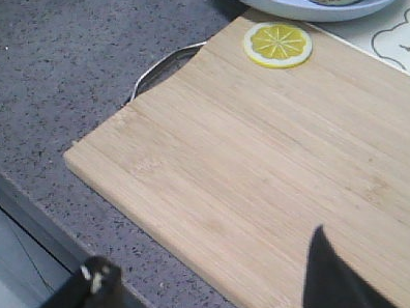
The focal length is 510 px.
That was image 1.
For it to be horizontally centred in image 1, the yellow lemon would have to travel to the left.
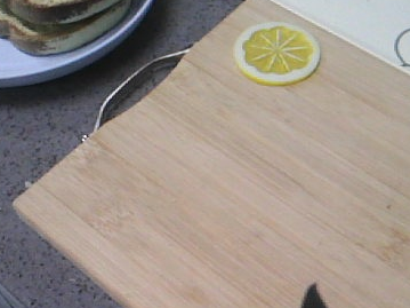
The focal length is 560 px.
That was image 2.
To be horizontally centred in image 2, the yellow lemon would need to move left.
